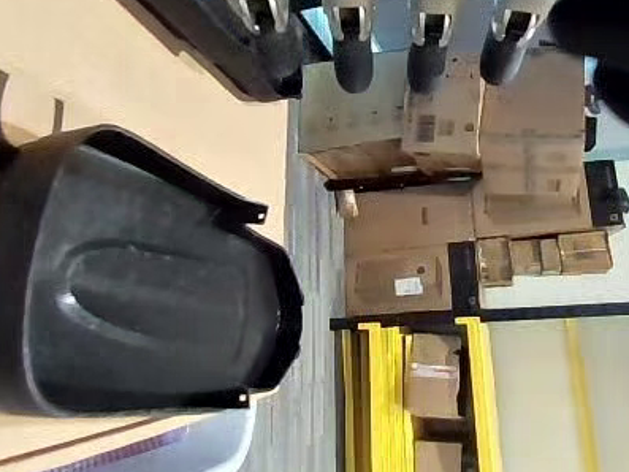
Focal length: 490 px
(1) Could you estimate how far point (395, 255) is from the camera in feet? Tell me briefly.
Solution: 6.1 feet or so.
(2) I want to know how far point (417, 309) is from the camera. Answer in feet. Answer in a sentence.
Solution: Point (417, 309) sits about 5.9 feet away.
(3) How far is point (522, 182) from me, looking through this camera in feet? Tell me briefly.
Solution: Depth: 5.2 feet.
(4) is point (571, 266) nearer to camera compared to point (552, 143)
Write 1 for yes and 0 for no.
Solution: 0
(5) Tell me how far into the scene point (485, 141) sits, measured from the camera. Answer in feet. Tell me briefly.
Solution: 4.7 feet or so.
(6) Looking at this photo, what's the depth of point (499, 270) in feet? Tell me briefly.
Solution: Somewhere near 5.9 feet.
